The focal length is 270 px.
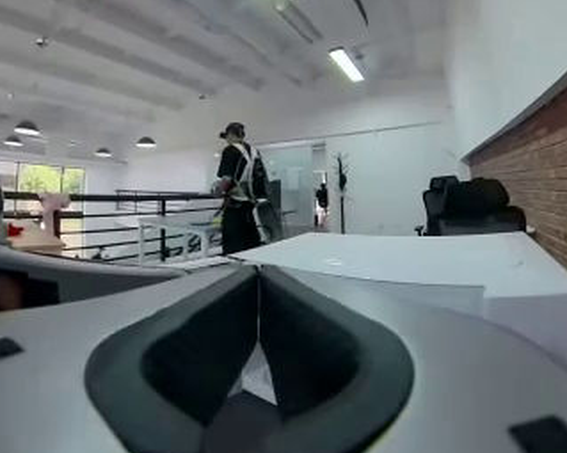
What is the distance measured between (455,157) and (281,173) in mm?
3357

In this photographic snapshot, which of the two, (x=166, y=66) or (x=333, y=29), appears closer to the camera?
(x=333, y=29)

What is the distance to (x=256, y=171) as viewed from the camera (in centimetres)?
243.7

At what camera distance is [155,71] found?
407.7 centimetres

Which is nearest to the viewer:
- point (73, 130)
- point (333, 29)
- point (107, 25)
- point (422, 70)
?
point (333, 29)

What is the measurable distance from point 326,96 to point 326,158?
1307 mm

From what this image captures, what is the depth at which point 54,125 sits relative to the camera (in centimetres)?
451.8

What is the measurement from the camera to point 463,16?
1.684 meters

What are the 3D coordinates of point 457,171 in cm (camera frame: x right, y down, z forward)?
(306.1, -77.8, 425.5)

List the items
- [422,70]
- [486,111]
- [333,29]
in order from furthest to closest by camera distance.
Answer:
[422,70]
[333,29]
[486,111]

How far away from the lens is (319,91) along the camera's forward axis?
16.512 ft

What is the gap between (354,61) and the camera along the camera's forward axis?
10.746 ft

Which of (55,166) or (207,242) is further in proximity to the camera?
(55,166)

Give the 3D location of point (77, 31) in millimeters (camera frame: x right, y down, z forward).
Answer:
(-3299, -2818, 2688)

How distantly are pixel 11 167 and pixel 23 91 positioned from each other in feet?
5.676

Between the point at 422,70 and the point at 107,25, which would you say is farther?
the point at 422,70

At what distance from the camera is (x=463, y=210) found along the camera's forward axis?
1302 millimetres

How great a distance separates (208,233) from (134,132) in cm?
438.2

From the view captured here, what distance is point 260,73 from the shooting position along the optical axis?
15.863ft

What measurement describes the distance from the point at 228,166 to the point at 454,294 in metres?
2.287

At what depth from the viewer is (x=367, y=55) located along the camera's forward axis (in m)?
3.650

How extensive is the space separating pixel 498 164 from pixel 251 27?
3.607 metres

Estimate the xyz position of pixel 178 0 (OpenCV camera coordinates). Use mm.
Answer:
(-1289, -2666, 2295)
